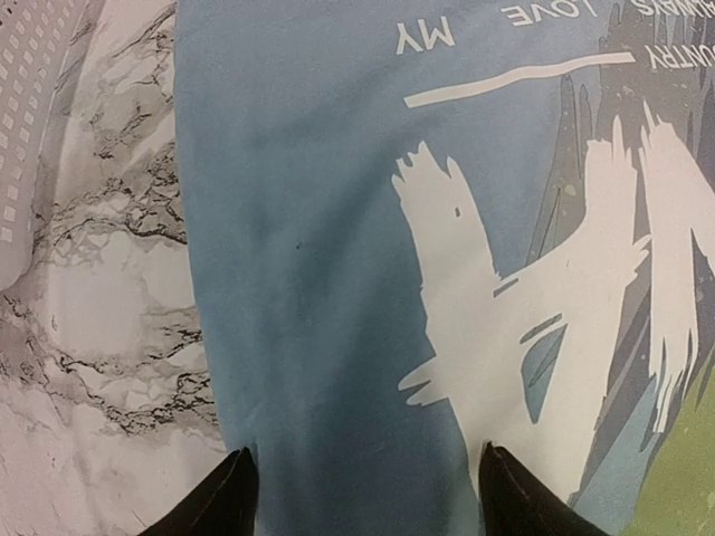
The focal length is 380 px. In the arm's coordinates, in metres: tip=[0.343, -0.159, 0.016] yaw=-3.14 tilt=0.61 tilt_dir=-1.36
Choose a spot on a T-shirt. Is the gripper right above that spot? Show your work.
T-shirt: at (450, 198)
Spot straight below the gripper: (371, 464)
Error right in the image ≈ 0.025 m
Error up in the image ≈ 0.077 m
Image right, in the arm's axes = (cos(yaw), sin(yaw)) = (cos(-3.14), sin(-3.14)) = (-1.000, -0.002)
Image up, in the arm's axes = (-sin(yaw), cos(yaw)) = (0.002, -1.000)
Move = error right × image right + error up × image up = 0.025 × (-1.000, -0.002) + 0.077 × (0.002, -1.000) = (-0.025, -0.077) m
Goal = tip + move = (0.343, -0.159) + (-0.025, -0.077) = (0.318, -0.236) m
Distance to move = √((-0.025)² + (-0.077)²) = 0.081 m
Lined up (within 0.02 m)? 0.081 ≥ 0.02, so no
